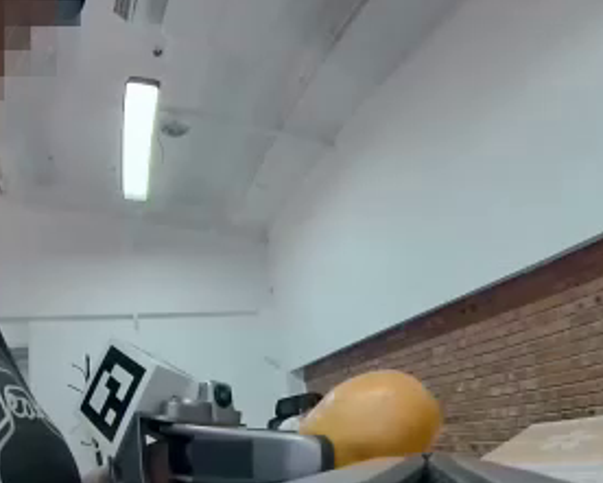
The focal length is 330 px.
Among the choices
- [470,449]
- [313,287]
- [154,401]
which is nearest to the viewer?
[154,401]

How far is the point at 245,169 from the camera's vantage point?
338.4cm

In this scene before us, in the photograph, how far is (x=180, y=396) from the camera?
0.228m

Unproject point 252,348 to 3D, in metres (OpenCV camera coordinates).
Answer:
(-0.573, 1.145, 3.630)

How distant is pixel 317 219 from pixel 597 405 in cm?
259.4

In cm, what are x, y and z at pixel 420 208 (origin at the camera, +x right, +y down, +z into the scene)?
(67.8, -20.6, 185.1)

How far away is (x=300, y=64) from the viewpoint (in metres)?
2.379

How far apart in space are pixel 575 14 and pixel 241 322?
3.827m

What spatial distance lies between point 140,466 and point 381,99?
8.439 ft

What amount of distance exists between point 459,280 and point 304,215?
203.0cm

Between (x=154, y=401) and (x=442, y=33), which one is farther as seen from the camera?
(x=442, y=33)

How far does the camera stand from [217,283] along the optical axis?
3.874 metres

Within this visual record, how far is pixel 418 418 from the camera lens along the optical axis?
0.523ft

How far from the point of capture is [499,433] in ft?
4.274

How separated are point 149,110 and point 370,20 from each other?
1.518 m

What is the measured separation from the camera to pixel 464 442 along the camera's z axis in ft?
4.945

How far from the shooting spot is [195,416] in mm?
221

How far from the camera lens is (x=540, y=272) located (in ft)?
4.047

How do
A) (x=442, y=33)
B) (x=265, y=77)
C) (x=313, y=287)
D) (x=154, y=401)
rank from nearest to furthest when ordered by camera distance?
(x=154, y=401) → (x=442, y=33) → (x=265, y=77) → (x=313, y=287)

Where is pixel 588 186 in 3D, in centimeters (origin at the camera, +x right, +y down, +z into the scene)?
(107.8, -26.2, 96.0)

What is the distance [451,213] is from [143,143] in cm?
218.9

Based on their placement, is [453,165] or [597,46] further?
[453,165]

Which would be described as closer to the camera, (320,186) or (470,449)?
(470,449)
